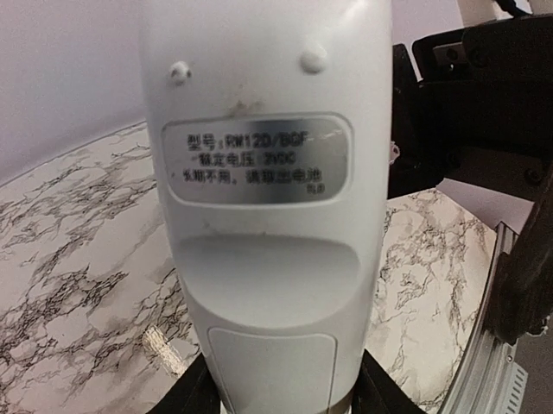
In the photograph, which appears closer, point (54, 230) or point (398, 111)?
point (398, 111)

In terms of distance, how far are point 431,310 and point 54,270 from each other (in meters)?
0.503

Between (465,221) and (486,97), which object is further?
(465,221)

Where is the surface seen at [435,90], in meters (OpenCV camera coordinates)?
(0.068, -0.054, 0.109)

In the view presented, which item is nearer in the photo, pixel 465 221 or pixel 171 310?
pixel 171 310

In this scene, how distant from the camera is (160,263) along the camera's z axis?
1.100 ft

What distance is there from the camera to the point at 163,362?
0.830ft

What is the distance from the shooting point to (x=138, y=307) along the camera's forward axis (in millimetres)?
289

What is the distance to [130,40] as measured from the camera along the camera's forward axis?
447 millimetres

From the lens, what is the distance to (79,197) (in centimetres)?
38.2

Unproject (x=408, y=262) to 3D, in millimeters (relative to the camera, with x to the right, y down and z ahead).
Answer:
(190, 74, 407)

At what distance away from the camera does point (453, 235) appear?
1.539 ft

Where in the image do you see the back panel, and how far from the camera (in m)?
(272, 366), 0.057 m

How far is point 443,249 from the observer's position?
43.8cm

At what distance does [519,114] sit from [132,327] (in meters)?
0.352

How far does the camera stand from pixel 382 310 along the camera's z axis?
13.43 inches

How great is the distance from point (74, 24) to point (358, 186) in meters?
0.573

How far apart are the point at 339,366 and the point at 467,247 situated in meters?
0.512
